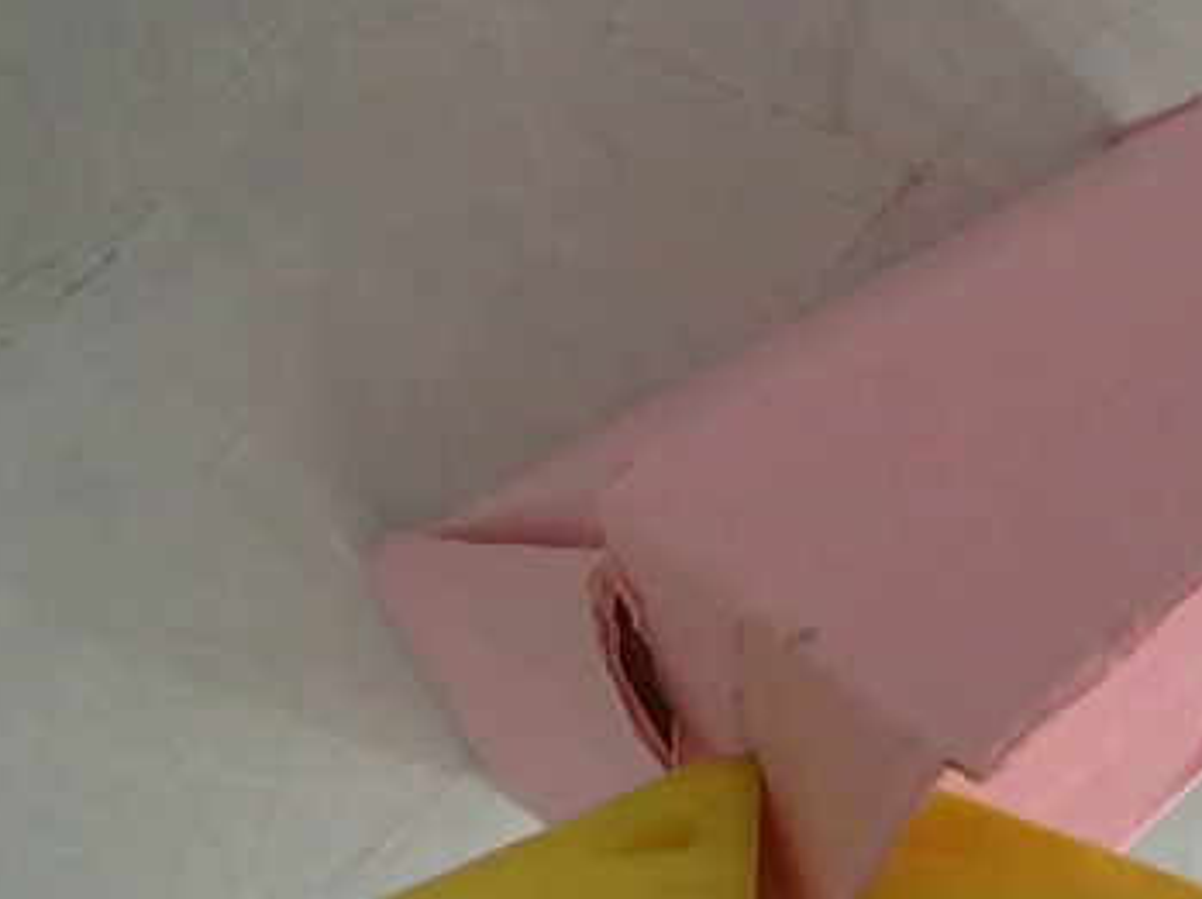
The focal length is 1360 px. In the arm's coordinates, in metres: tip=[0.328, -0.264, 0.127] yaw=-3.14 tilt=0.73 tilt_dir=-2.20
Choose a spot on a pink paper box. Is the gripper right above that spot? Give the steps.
Pink paper box: at (1024, 521)
Spot straight below the gripper: (454, 681)
Offset right in the image ≈ 0.005 m
Offset up in the image ≈ 0.022 m
Image right, in the arm's axes = (cos(yaw), sin(yaw)) = (cos(-3.14), sin(-3.14)) = (-1.000, -0.002)
Image up, in the arm's axes = (-sin(yaw), cos(yaw)) = (0.002, -1.000)
Move = offset right × image right + offset up × image up = 0.005 × (-1.000, -0.002) + 0.022 × (0.002, -1.000) = (-0.005, -0.022) m
New position = tip + move = (0.328, -0.264) + (-0.005, -0.022) = (0.323, -0.286) m
Length of the move = √((-0.005)² + (-0.022)²) = 0.023 m
Lined up (within 0.02 m)? 0.023 ≥ 0.02, so no
